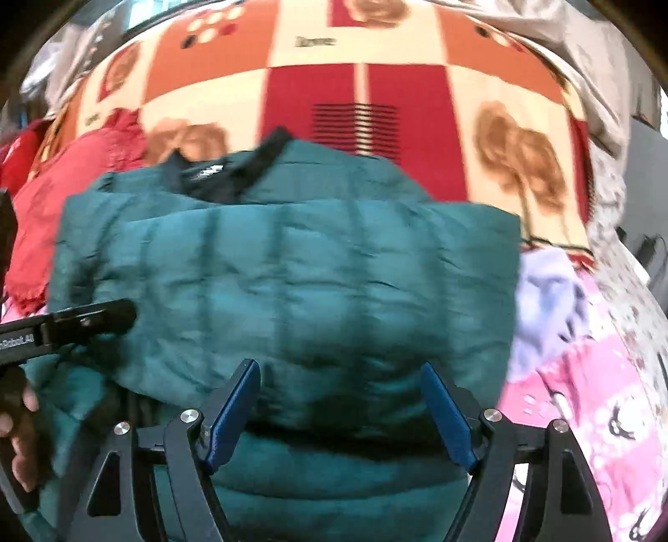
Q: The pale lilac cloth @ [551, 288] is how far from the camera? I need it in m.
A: 0.217 metres
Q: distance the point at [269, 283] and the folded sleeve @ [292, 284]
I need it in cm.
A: 1.3 centimetres
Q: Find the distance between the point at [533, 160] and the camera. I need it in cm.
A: 26.5 centimetres
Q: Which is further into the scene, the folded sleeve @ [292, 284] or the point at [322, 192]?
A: the point at [322, 192]
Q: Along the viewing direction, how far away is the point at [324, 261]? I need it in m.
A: 0.134 metres
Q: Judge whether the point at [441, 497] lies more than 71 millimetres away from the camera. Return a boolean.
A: true
